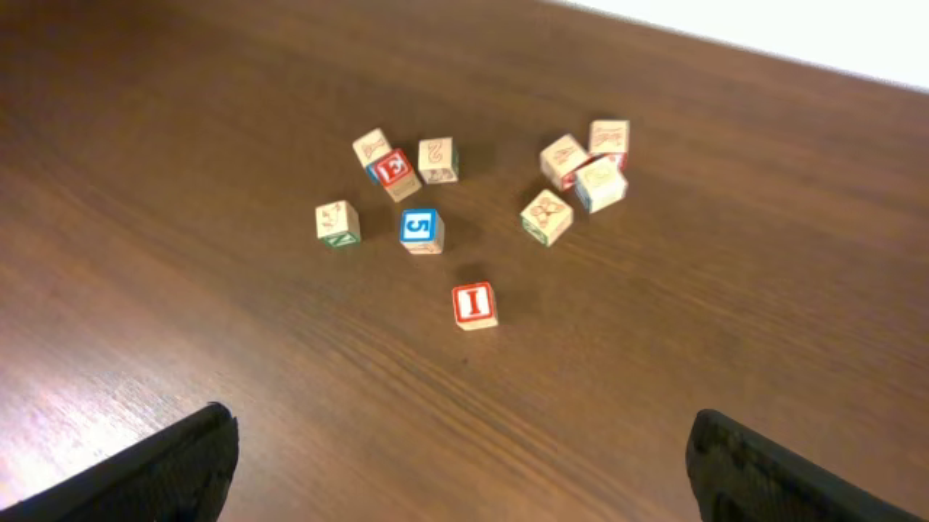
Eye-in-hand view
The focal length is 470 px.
Hey, can you tell whether the blue-marked cube at [421, 222] is left or right of the gripper in this picture?
Answer:
left
left or right: the pale wooden block at [546, 216] position relative to gripper in the image?
Answer:
right
Picture the gripper moving 200 mm forward the way it points: would its fingertips end up short of the blue-marked cube at [421, 222]?
Answer:
yes
Along the gripper's pointing axis, does a displacement of 130 mm leave the fingertips short of the plane level with the pale wooden block at [546, 216]?
Answer:
yes
